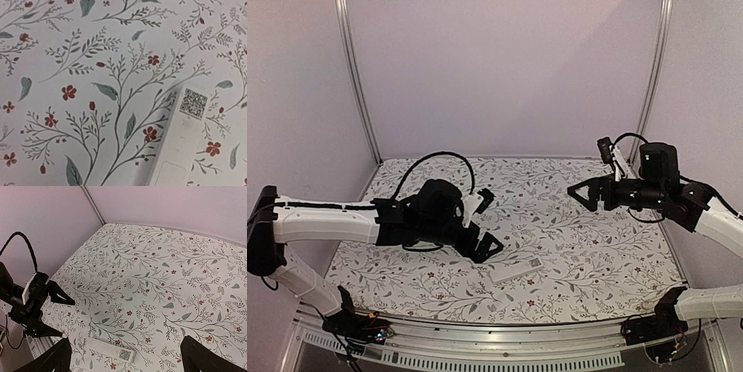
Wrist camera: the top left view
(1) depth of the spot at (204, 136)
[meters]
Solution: 0.252 m
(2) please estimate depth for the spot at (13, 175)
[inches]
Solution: 8.5 in
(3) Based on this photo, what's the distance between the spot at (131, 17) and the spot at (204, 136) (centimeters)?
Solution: 17.4 cm
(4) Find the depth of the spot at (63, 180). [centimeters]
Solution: 22.0 cm
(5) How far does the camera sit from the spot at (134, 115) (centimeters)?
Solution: 25.3 cm
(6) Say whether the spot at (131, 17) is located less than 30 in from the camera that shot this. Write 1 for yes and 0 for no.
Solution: 1
